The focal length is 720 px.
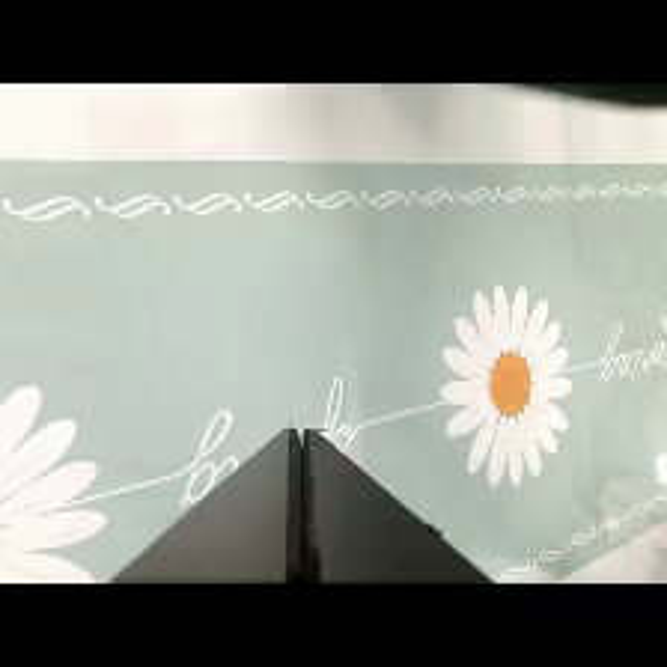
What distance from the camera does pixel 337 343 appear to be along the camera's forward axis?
35.0cm

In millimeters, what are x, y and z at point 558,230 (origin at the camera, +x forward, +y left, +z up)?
(453, -157, 73)

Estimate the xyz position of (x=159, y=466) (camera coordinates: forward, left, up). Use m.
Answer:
(0.295, 0.063, -0.050)

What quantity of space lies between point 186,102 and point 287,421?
14.8 centimetres

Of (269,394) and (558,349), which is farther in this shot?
(558,349)

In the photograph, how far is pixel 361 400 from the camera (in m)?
0.359

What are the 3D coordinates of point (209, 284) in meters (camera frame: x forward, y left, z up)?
(0.310, 0.044, 0.026)

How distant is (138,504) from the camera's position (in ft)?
0.950

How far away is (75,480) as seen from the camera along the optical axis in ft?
0.903

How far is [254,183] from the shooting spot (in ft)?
1.060

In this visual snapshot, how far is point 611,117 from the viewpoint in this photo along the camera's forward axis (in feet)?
1.606

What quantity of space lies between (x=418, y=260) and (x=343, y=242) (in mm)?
50

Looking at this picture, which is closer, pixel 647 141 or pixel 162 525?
pixel 162 525

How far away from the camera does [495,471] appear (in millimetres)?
416

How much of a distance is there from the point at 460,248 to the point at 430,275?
0.028 meters

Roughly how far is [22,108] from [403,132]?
0.633ft

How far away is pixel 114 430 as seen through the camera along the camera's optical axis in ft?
0.934

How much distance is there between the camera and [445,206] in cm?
39.4

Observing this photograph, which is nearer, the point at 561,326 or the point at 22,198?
the point at 22,198

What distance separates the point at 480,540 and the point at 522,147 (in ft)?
0.772

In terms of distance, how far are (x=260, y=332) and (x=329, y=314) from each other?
40 mm
